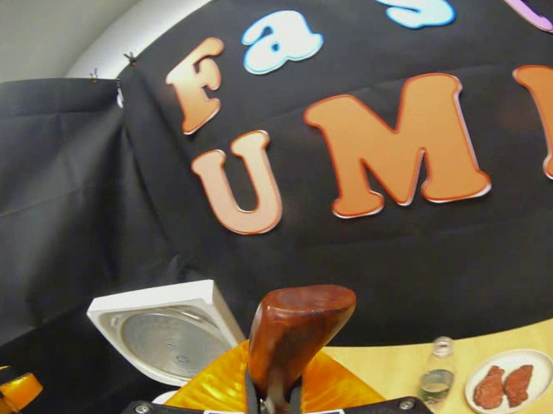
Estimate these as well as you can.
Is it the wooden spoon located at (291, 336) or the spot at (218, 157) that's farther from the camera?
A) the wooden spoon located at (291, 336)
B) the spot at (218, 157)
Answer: B
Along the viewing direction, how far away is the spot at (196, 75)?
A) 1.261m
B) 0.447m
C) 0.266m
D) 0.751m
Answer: D
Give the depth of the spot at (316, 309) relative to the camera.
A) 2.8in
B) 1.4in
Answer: A
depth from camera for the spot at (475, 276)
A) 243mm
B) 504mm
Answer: B
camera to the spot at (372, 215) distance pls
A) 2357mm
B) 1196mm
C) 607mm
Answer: C
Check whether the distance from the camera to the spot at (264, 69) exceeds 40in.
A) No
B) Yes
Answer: A
